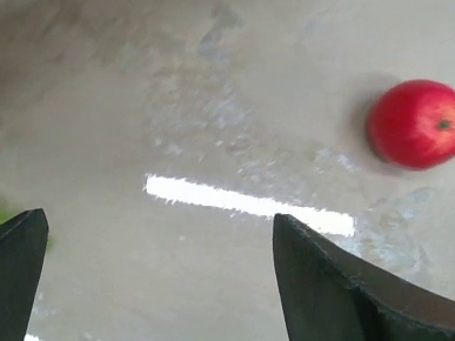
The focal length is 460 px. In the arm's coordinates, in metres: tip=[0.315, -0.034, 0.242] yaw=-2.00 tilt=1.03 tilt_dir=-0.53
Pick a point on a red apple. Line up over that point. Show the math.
Red apple: at (419, 127)
Spot straight below the gripper: (121, 229)
Offset right in the image ≈ 0.228 m
Offset up in the image ≈ 0.080 m
Image right, in the arm's axes = (cos(yaw), sin(yaw)) = (cos(-2.00), sin(-2.00)) = (-0.416, -0.909)
Image up, in the arm's axes = (-sin(yaw), cos(yaw)) = (0.909, -0.416)
Move = offset right · image right + offset up · image up = 0.228 · (-0.416, -0.909) + 0.080 · (0.909, -0.416) = (-0.022, -0.241) m
Target = tip + move = (0.315, -0.034) + (-0.022, -0.241) = (0.293, -0.275) m
Length of the move = √((-0.022)² + (-0.241)²) = 0.242 m
Lined up to begin with (within 0.02 m)? 0.242 ≥ 0.02, so no
